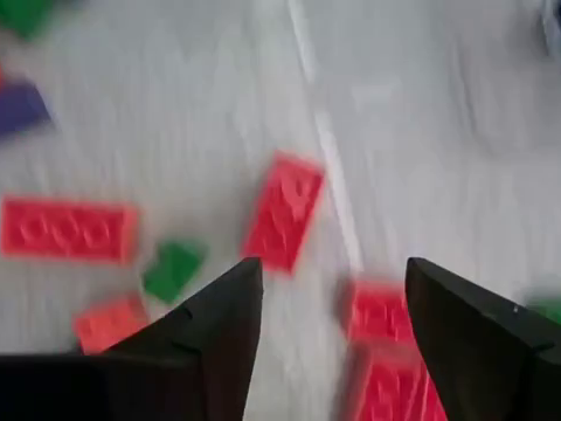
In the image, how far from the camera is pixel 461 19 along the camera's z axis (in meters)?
0.247

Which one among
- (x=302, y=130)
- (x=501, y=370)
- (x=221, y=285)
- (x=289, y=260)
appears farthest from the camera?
(x=302, y=130)

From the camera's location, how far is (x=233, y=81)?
9.36 inches

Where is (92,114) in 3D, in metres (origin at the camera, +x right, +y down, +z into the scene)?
(-0.113, -0.058, 0.232)

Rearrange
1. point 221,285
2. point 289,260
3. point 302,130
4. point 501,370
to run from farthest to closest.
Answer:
point 302,130 > point 289,260 > point 221,285 > point 501,370

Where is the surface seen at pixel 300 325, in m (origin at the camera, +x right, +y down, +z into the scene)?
(0.013, 0.074, 0.243)

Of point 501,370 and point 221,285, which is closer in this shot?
point 501,370

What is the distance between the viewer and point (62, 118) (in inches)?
9.07

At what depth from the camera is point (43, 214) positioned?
8.24 inches

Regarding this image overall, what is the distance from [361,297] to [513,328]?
0.564 ft

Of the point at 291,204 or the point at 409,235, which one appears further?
the point at 409,235

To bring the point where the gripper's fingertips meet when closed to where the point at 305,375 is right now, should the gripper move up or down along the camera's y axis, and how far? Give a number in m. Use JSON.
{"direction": "down", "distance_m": 0.088}

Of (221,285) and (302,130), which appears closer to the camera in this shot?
(221,285)

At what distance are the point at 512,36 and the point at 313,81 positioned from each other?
141 mm

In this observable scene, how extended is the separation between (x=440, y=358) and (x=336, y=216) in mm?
163

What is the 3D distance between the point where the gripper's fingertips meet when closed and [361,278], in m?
0.145

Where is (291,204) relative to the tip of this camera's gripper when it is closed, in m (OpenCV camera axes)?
(-0.008, -0.023, 0.111)

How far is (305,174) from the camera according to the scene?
0.720 ft

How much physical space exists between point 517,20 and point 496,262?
0.165 meters

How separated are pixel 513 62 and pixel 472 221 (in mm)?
112

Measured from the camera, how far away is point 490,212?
0.251 metres

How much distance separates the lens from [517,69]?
0.250m

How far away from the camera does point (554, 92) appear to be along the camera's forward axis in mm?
252

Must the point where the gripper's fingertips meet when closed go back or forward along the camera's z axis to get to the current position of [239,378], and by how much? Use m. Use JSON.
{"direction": "back", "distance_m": 0.030}

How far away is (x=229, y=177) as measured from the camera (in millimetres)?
238

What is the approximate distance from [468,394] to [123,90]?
0.769 ft

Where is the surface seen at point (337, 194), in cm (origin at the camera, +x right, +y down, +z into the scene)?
(3.7, -1.0, 24.4)
